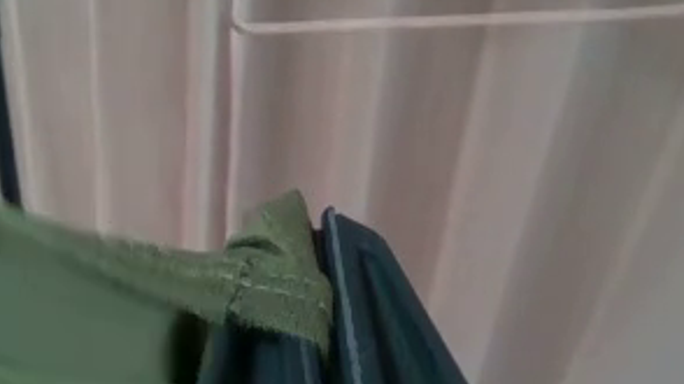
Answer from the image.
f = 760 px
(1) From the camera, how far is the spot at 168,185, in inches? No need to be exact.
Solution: around 39 in
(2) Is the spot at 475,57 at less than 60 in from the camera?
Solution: yes
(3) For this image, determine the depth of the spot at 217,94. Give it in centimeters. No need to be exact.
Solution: around 87 cm
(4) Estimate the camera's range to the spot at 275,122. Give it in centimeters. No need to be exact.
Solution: around 86 cm
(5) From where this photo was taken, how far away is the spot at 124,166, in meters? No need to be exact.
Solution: around 0.96 m
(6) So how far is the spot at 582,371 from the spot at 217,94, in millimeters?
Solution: around 522 mm
